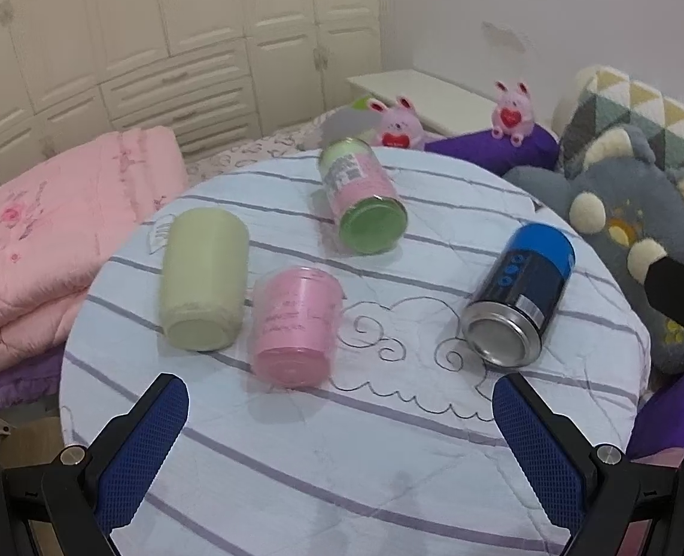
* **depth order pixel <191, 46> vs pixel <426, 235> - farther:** Pixel <191, 46>
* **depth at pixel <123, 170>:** 99.5 cm
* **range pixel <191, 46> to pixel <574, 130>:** 173.5 cm
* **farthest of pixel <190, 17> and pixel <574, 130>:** Pixel <190, 17>
